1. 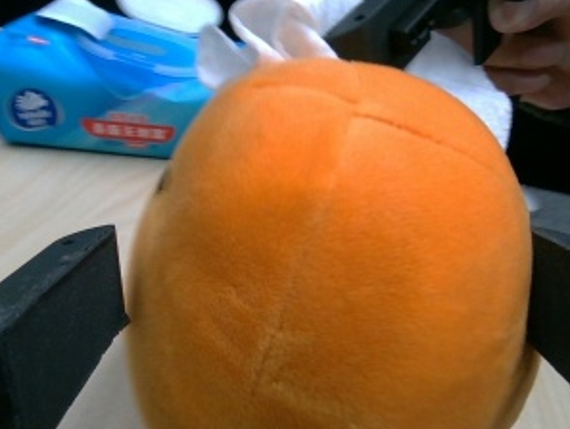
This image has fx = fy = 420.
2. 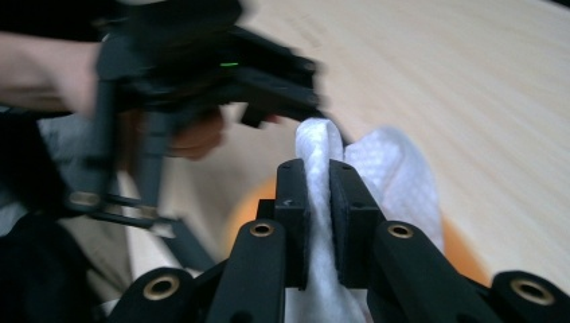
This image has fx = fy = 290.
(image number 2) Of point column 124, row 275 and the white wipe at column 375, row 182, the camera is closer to the white wipe at column 375, row 182.
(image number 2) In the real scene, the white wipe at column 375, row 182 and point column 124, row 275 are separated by 28.2 centimetres, point to point.
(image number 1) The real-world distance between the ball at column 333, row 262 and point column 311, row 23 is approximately 7.0 centimetres.
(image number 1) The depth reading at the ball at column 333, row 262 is 6.7 centimetres.
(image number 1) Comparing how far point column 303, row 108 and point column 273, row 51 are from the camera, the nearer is point column 303, row 108.
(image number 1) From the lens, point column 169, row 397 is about 7.8 centimetres away.
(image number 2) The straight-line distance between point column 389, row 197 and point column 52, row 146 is 154.6 centimetres.
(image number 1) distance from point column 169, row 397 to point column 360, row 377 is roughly 3.7 centimetres
